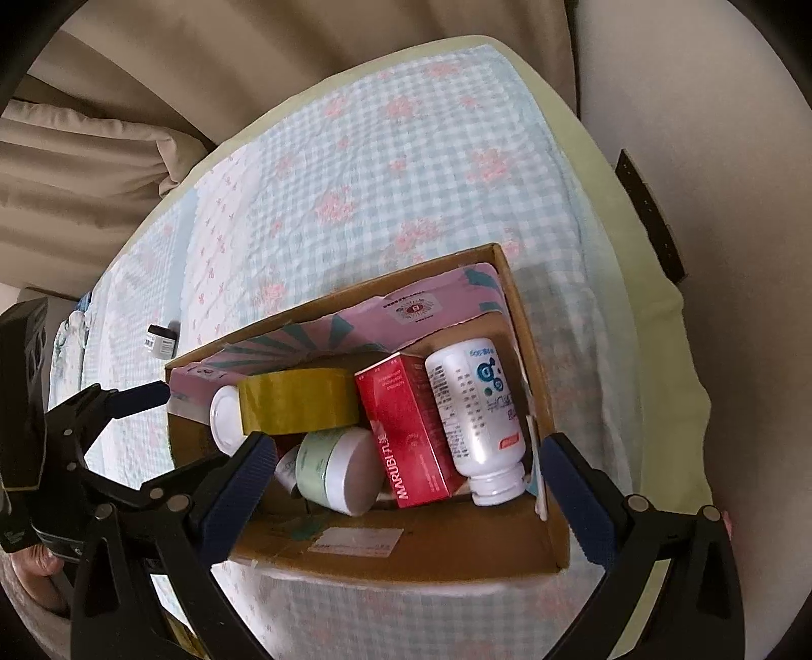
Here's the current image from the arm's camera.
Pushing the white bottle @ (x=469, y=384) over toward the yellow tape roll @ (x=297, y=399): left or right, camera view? left
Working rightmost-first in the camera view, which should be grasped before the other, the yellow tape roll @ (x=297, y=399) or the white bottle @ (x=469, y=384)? the white bottle
